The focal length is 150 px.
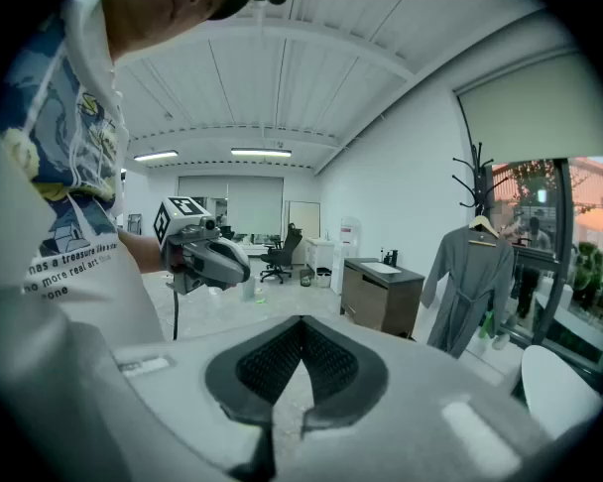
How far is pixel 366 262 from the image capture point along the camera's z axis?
1.607 m

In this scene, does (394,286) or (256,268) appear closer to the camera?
(394,286)

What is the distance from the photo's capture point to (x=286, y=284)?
8.782ft

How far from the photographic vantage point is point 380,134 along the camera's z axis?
65.24 inches

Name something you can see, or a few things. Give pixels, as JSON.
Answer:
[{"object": "robe", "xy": [472, 289]}]

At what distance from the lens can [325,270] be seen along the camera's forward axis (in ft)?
9.446

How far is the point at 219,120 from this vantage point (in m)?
1.994

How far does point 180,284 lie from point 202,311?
1.917 metres

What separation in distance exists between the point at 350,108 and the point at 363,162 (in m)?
0.843

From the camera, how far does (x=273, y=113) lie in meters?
1.927

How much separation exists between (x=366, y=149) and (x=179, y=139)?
3.455 meters

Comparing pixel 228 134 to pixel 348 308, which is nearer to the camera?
pixel 348 308

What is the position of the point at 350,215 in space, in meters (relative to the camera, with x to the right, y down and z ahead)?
(0.871, -0.449, 2.554)

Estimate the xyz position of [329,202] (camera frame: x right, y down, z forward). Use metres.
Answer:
(0.687, -0.931, 3.530)

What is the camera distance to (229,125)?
217.8cm

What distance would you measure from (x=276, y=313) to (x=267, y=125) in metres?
3.072

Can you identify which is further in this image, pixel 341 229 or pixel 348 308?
pixel 341 229

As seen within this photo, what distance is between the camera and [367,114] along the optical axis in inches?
64.60
